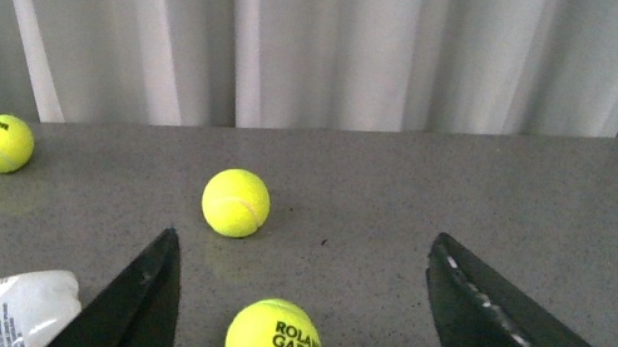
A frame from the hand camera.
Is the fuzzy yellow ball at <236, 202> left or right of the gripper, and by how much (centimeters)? 2.7 cm left.
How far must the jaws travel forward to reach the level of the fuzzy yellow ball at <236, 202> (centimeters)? 29.7 cm.
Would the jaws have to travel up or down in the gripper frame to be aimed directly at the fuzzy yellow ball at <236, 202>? Down.
